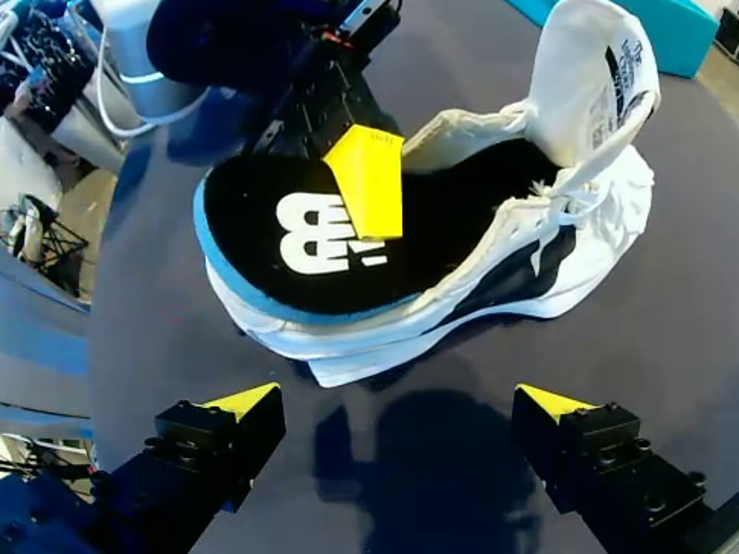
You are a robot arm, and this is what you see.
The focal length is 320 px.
[request] What's the front-to-back distance from the spot at (326, 512) to the spot at (153, 401), relative to the camera?
[reply] 4.8 cm
[request] Is it the spot at (410, 31) or the spot at (140, 315) that's closer to the camera?
[reply] the spot at (140, 315)
[request] depth from camera for the spot at (207, 143)
[reply] 31.3 cm
[request] Along the viewing direction, how far away is the spot at (613, 285)?
[reply] 18.6 cm
[request] Need depth of the spot at (381, 504) from the camera.
[reply] 16.7 cm
[request] Can you estimate how far the spot at (613, 285) is from the spot at (326, 512)?
[reply] 25.8 cm
[request] How far apart are the spot at (410, 31) and the spot at (153, 401) in real space, point to point?
[reply] 51.3 cm
